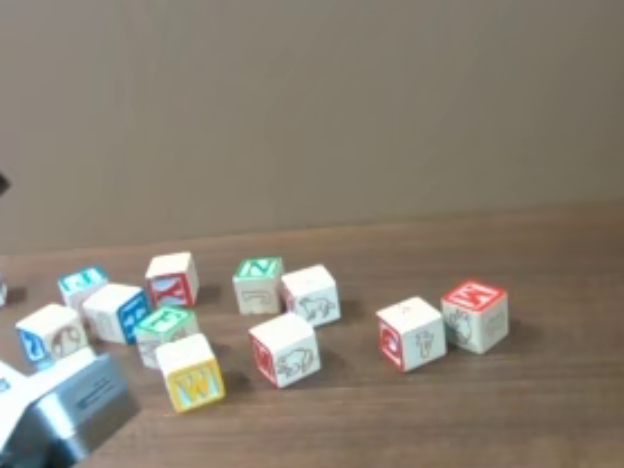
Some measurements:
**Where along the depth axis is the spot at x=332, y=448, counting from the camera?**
379 millimetres

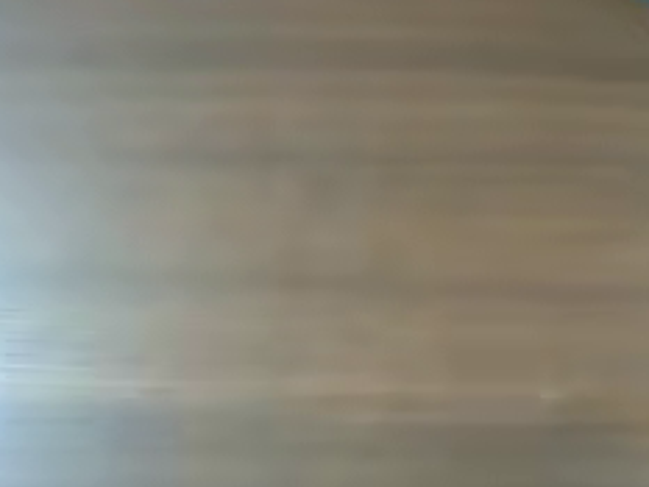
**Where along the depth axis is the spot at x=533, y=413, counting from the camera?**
365 millimetres

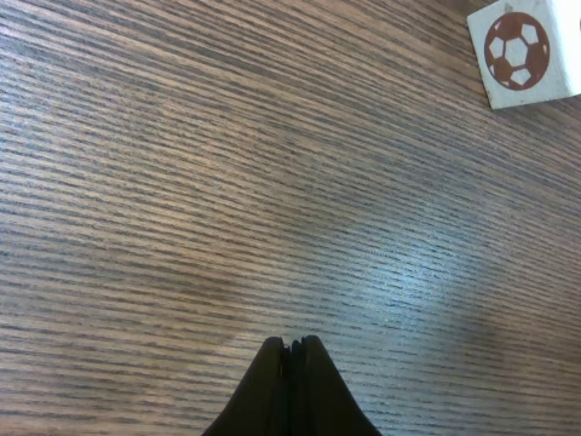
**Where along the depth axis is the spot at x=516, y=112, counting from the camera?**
134 millimetres

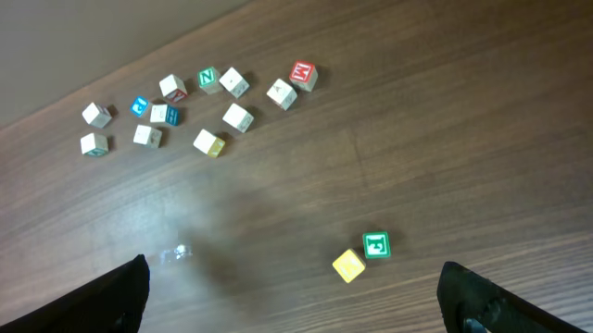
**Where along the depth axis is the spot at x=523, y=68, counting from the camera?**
389 millimetres

